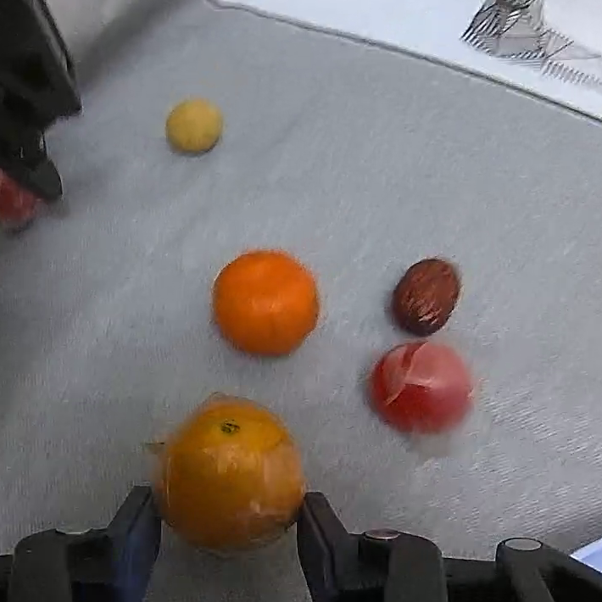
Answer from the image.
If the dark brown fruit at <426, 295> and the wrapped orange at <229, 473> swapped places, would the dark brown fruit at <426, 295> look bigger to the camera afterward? yes
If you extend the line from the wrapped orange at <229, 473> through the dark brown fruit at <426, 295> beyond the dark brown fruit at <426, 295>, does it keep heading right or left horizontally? right
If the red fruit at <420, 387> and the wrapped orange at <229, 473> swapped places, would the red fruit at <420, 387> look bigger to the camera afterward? yes
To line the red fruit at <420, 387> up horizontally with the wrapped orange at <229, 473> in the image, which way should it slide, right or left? left
